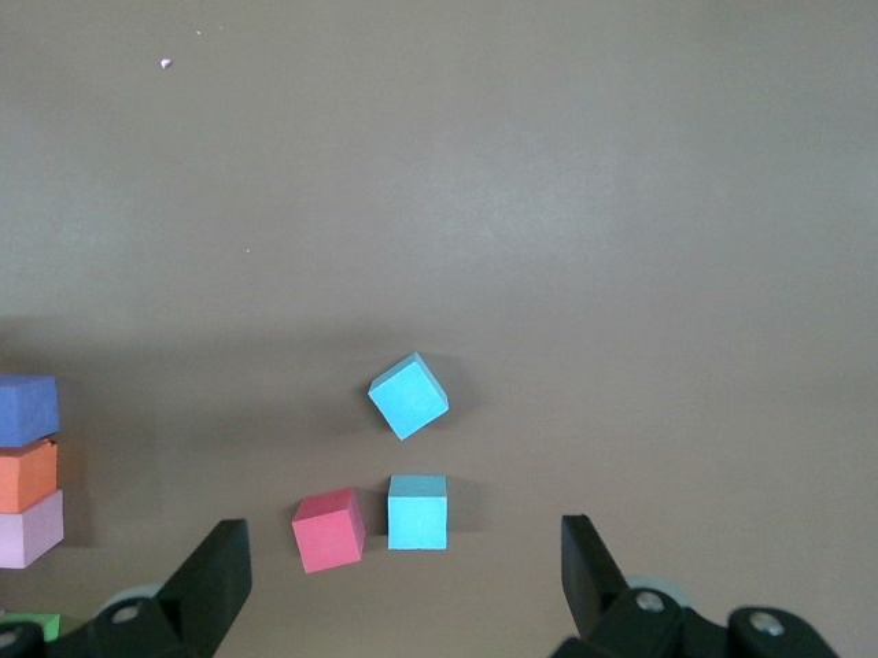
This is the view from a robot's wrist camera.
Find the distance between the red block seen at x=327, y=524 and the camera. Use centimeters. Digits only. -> 54.9
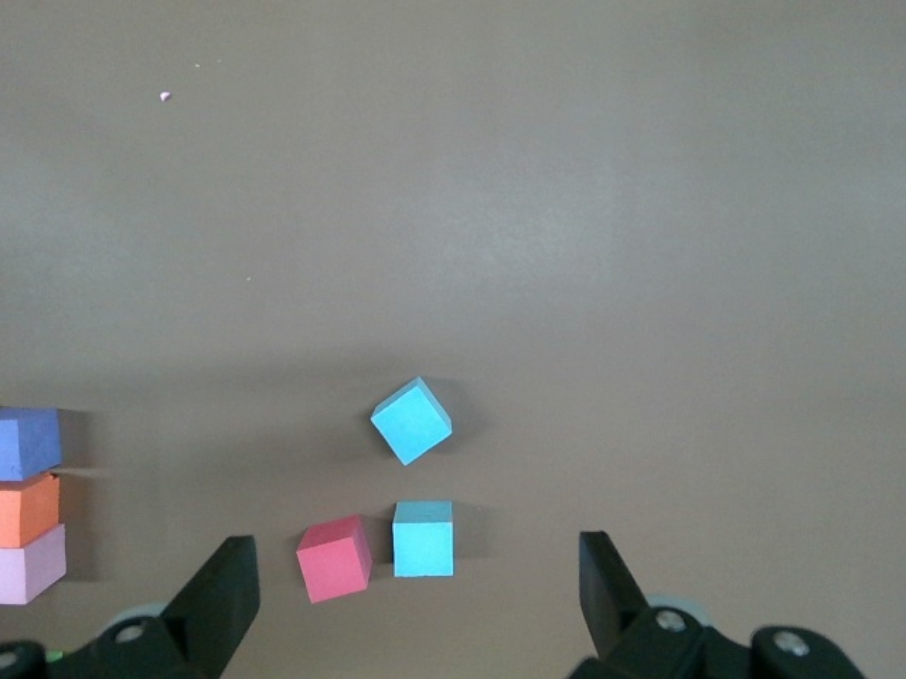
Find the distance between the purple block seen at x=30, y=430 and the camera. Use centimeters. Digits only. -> 55.0
